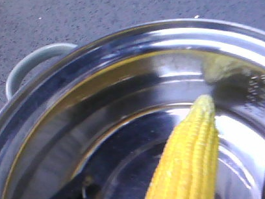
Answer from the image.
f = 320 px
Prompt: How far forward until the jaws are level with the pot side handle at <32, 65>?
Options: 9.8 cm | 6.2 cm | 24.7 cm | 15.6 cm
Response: 15.6 cm

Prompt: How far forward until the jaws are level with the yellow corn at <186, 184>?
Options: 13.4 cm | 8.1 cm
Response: 8.1 cm

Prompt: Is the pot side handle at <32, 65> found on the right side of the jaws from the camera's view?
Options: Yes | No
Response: No

